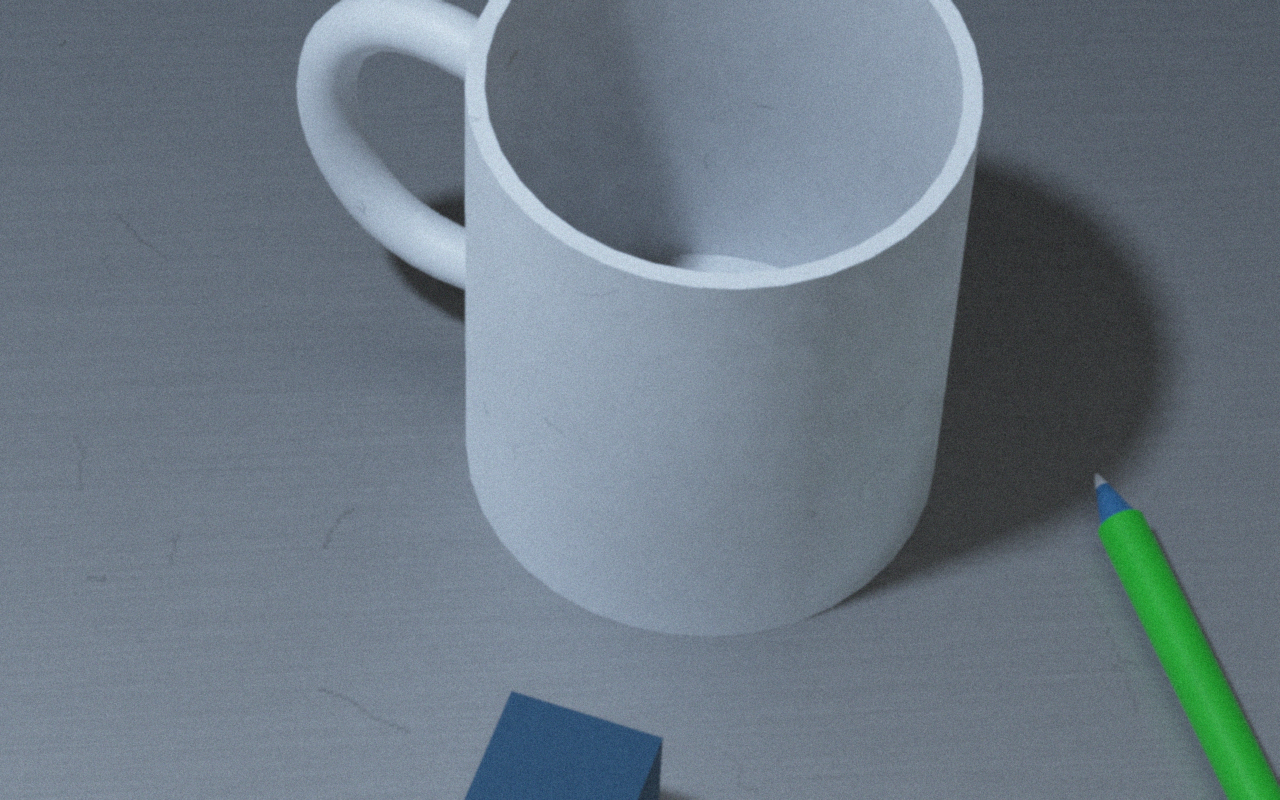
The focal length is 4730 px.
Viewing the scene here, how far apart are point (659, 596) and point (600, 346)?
6.4cm

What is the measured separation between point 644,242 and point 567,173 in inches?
1.25

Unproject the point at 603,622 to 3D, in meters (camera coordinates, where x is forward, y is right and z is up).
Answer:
(0.786, -0.006, -0.037)

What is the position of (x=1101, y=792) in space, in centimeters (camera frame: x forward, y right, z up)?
(76.9, 7.5, -6.4)

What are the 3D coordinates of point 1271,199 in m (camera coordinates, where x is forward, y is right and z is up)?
(0.844, 0.113, 0.036)

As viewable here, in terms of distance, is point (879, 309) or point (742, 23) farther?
point (742, 23)

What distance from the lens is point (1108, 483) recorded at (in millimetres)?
800

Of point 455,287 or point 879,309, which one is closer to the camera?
point 879,309

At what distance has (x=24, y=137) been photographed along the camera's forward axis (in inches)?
33.23

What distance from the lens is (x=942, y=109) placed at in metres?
0.75

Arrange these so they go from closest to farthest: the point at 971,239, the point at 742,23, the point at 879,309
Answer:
1. the point at 879,309
2. the point at 742,23
3. the point at 971,239

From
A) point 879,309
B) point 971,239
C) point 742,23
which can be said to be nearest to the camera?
point 879,309

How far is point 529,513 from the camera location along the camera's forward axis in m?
0.78

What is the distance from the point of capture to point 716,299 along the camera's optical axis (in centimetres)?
71.1

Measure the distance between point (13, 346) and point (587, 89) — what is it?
0.373ft

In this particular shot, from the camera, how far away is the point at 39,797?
763 mm

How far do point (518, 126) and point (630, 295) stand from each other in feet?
0.21

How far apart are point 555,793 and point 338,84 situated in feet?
0.41

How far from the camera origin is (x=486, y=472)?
78.8 cm

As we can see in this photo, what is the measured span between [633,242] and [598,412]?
85 mm

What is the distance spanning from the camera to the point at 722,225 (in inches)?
32.31

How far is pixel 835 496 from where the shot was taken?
2.500 feet
